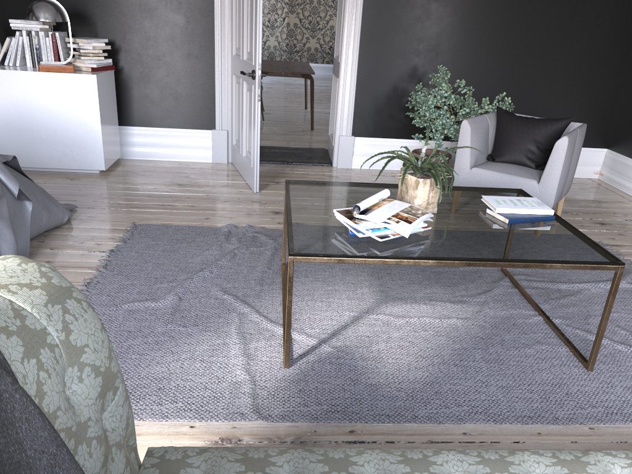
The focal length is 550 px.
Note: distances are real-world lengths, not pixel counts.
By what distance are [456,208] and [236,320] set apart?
4.26 feet

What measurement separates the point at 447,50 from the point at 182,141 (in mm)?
2805

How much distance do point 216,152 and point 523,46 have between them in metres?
3.26

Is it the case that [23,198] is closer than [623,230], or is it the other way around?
[23,198]

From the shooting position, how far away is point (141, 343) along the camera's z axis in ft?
8.38

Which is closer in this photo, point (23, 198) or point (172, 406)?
point (172, 406)

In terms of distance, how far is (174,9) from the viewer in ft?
16.8

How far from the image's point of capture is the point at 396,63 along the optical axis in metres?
5.43

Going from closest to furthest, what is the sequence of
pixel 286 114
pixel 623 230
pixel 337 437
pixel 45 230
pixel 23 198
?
pixel 337 437
pixel 23 198
pixel 45 230
pixel 623 230
pixel 286 114

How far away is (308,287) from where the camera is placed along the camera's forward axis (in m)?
3.19

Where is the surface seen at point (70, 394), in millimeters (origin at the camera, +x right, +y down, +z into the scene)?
(-473, 283, 1053)

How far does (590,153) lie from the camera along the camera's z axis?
5.91 metres

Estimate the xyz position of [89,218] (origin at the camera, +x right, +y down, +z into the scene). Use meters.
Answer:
(-1.65, -0.21, 3.99)

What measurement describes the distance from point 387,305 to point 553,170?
5.84 feet

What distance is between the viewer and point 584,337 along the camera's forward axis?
285 centimetres

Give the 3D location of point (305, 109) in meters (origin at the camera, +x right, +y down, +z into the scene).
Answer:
(-0.17, -2.32, 9.17)

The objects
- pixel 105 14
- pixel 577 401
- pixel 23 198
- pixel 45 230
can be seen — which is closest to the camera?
pixel 577 401

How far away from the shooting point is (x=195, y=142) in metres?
5.59

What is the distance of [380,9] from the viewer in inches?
206

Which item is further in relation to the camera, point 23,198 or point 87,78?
point 87,78

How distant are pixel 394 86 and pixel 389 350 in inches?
142

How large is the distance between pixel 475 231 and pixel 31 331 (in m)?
2.07

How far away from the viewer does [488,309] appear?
305 centimetres
